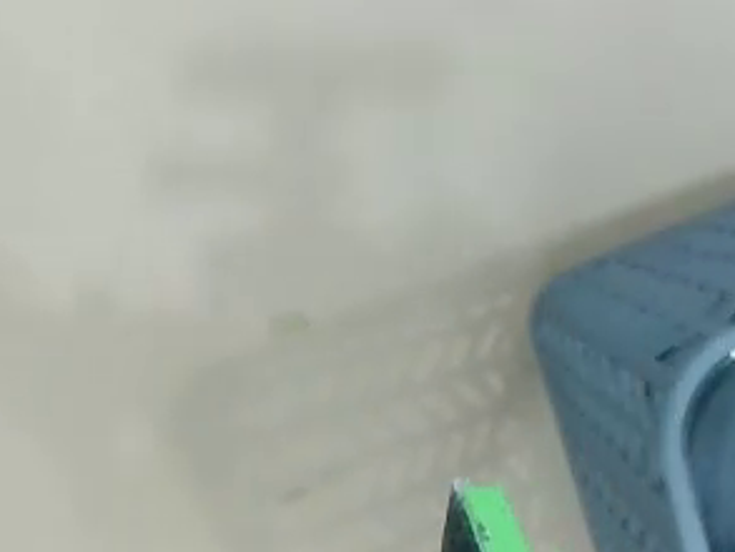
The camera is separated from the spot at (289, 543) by 0.307 m.
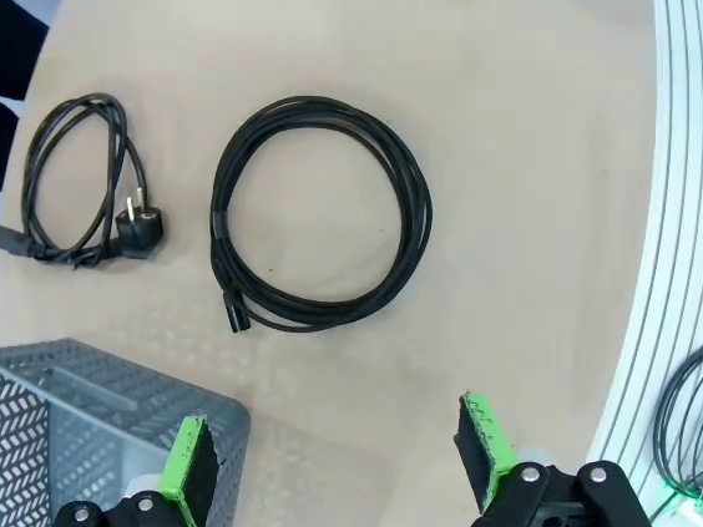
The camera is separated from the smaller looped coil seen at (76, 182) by 0.349 m.
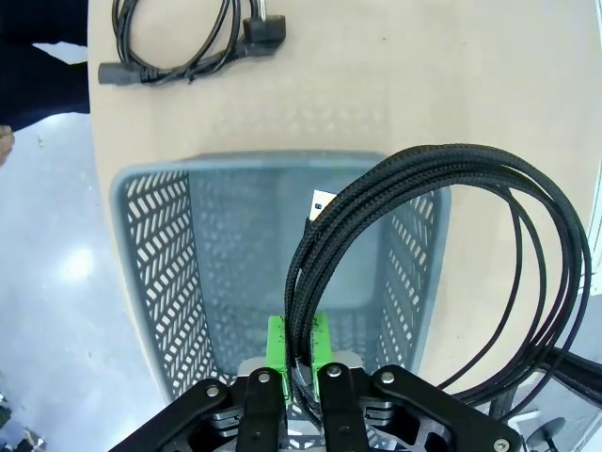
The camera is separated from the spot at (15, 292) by 1.362 m.
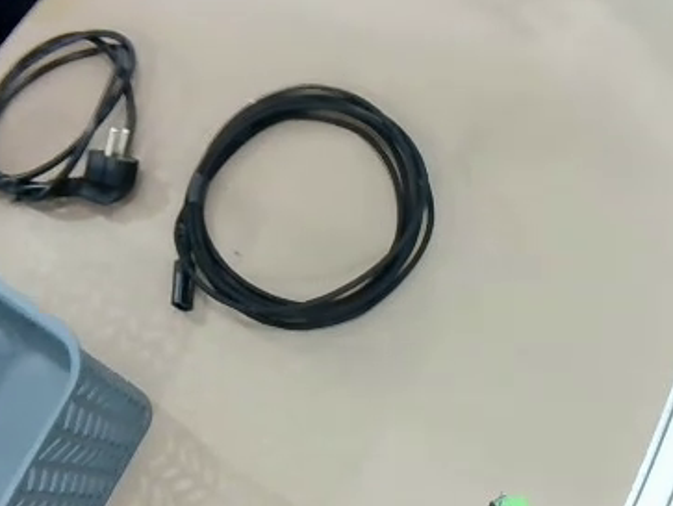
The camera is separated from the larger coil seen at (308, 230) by 0.437 m.
